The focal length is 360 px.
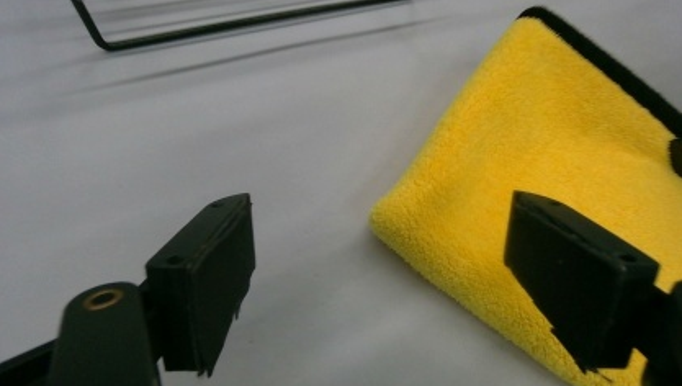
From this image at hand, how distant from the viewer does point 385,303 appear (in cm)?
13.8

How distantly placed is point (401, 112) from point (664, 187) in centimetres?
13.7

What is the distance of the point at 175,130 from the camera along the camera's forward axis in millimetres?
166

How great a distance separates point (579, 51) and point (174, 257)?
0.678 ft

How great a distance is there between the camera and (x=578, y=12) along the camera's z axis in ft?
0.921

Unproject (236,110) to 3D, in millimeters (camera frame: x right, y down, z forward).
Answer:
(-52, -41, 177)

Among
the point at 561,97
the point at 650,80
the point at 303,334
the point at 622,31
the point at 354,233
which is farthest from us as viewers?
the point at 622,31

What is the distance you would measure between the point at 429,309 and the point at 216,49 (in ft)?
0.568

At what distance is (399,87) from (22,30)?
0.200m

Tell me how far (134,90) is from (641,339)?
207mm

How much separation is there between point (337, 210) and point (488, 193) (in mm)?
65

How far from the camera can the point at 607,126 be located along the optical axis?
0.587ft

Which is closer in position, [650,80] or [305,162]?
[305,162]

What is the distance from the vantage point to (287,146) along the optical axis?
6.71 inches

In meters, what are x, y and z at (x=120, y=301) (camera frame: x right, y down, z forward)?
(-0.038, 0.019, 0.061)

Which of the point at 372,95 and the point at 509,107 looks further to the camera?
the point at 372,95

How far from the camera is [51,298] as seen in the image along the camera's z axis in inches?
4.81

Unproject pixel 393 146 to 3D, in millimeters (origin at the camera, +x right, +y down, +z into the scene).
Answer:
(27, -24, 180)

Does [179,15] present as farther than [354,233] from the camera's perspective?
Yes

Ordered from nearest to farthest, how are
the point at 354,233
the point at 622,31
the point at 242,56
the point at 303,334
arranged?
the point at 303,334, the point at 354,233, the point at 242,56, the point at 622,31

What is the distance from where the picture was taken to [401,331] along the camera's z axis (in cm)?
13.3

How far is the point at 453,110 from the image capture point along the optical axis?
0.541ft

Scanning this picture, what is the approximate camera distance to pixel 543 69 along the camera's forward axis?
0.178 meters
